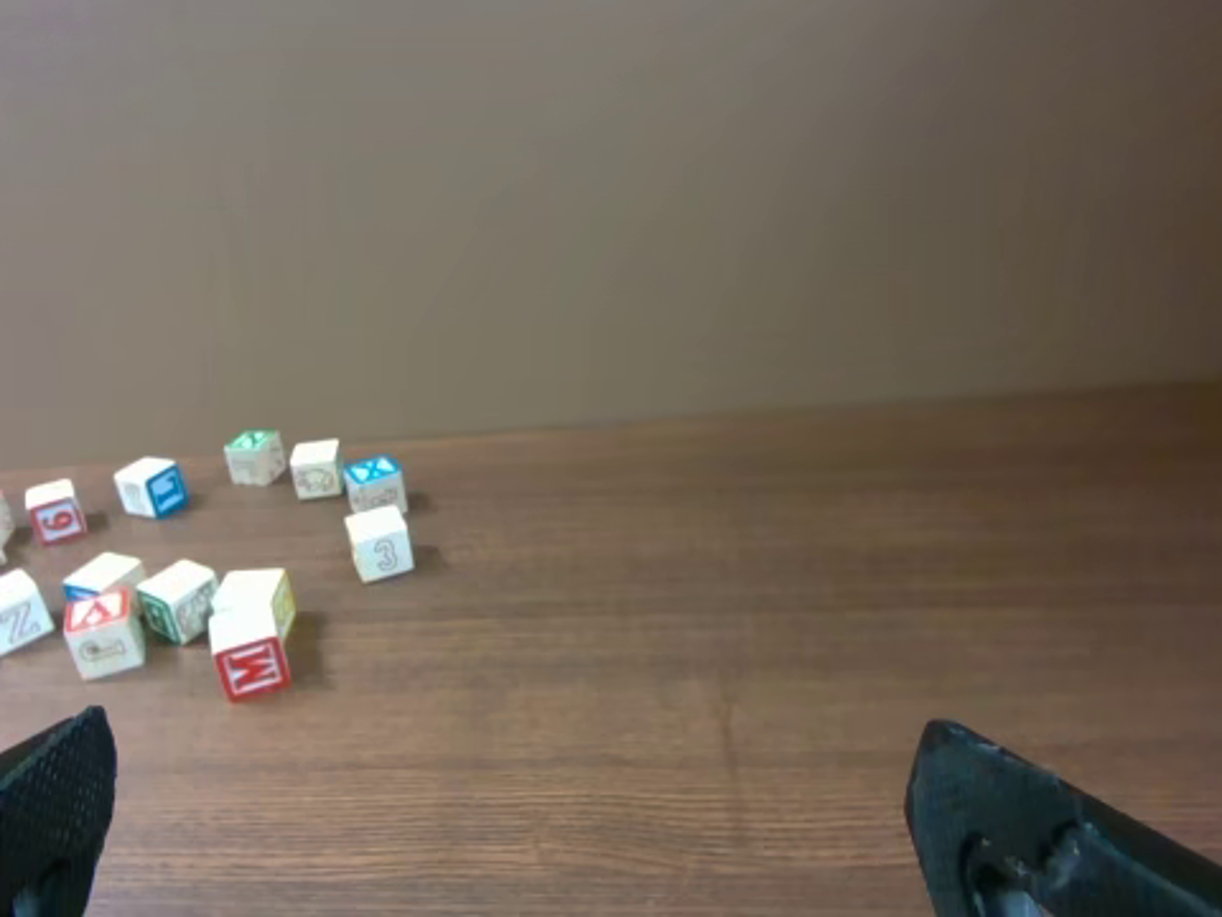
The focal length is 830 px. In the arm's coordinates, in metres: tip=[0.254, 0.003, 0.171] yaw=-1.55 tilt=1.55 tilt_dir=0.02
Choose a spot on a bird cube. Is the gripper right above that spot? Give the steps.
Bird cube: pixel (103, 615)
Going straight down, the gripper lands: below the image
Gap right in the image ≈ -0.219 m
Gap up in the image ≈ 0.263 m
Image right, in the arm's axes = (cos(yaw), sin(yaw)) = (cos(-1.55), sin(-1.55)) = (0.021, -1.000)
Image up, in the arm's axes = (-sin(yaw), cos(yaw)) = (1.000, 0.021)
Move = gap right × image right + gap up × image up = -0.219 × (0.021, -1.000) + 0.263 × (1.000, 0.021) = (0.258, 0.225) m
Target = tip + move = (0.254, 0.003) + (0.258, 0.225) = (0.512, 0.228) m
Distance to move = √(0.258² + 0.225²) = 0.342 m
Lined up (within 0.02 m)? 0.342 ≥ 0.02, so no
